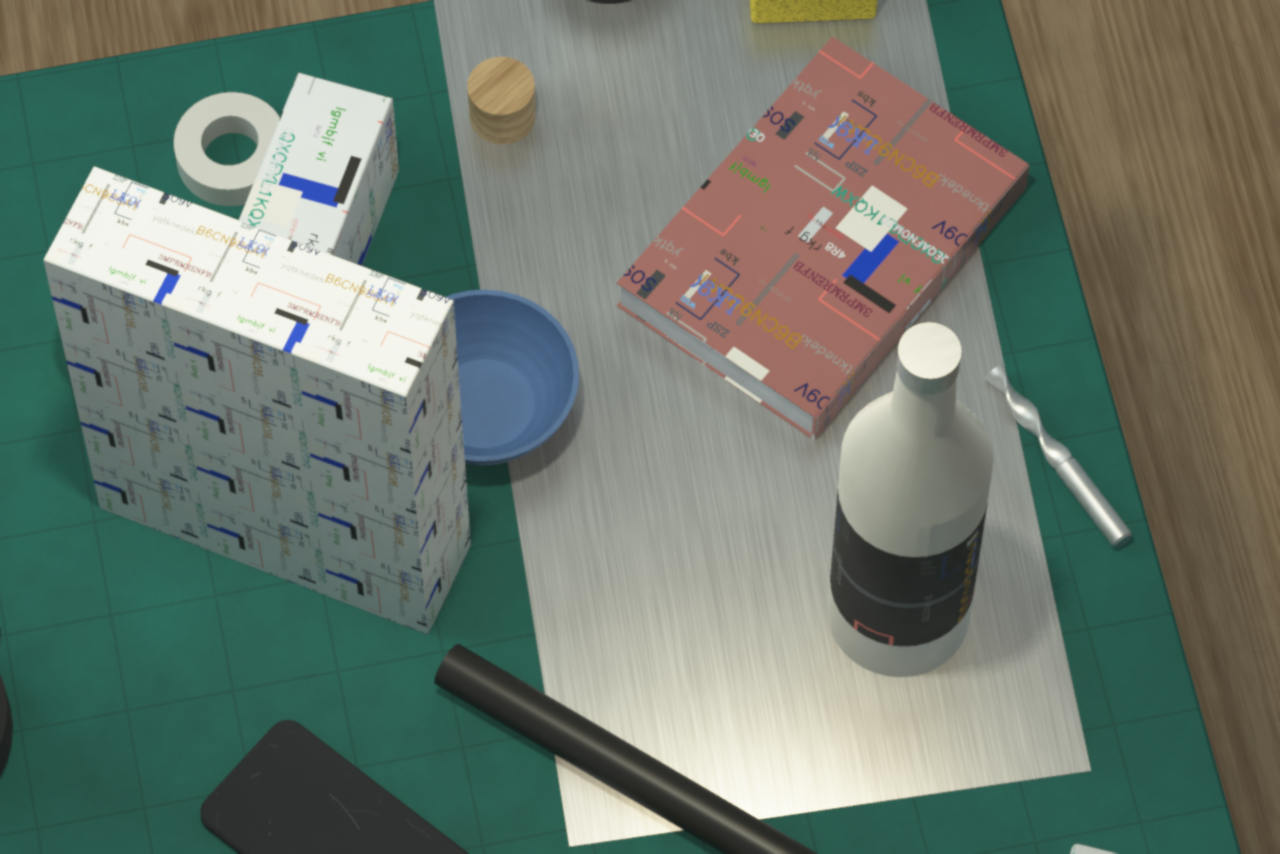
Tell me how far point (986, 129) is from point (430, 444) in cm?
45.8

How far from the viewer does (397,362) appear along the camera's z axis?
7.610 ft

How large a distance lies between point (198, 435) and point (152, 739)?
0.596ft

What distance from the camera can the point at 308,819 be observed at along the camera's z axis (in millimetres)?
2506

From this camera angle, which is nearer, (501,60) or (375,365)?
(375,365)

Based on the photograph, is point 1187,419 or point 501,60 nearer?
point 501,60

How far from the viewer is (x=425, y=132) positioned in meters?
2.700

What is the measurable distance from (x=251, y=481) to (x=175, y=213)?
182 mm

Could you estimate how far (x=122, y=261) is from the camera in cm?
234.4

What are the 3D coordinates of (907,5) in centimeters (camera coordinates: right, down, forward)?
(15.2, -23.9, 273.7)

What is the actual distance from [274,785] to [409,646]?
10.8cm

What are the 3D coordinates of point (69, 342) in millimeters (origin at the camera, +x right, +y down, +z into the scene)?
(-286, -42, 2419)

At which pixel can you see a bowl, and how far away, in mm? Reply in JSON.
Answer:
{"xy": [510, 374], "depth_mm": 2626}

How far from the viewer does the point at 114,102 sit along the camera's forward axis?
270.8cm

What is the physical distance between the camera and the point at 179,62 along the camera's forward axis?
8.924 ft

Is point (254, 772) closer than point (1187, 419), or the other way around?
point (254, 772)

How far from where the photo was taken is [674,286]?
103.33 inches

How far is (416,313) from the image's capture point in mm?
2331
